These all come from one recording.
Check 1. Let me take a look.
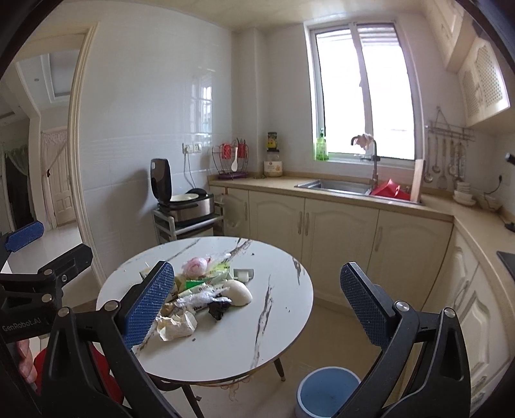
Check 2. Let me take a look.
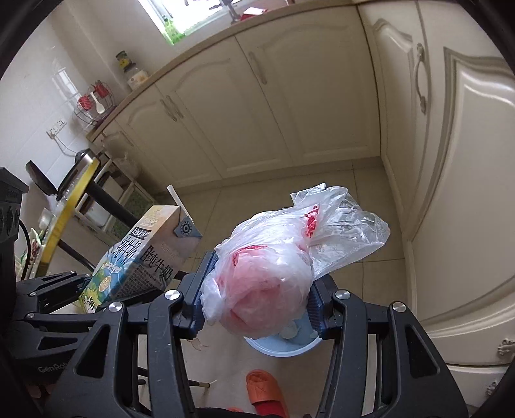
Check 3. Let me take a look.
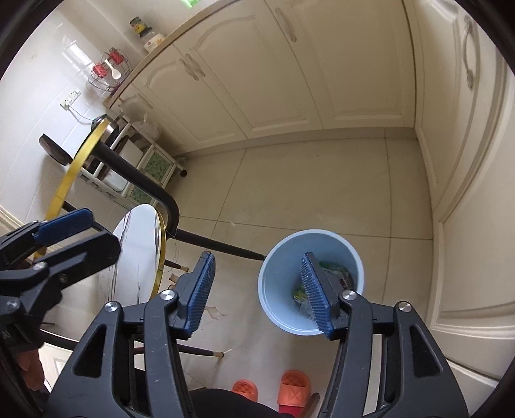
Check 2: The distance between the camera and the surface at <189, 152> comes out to 39.6 inches.
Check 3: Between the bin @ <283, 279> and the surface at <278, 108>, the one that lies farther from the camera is the surface at <278, 108>.
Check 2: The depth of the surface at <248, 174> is 42.3 inches.
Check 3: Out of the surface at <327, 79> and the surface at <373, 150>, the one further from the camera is the surface at <373, 150>.
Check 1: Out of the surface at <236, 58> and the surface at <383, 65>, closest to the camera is the surface at <383, 65>.
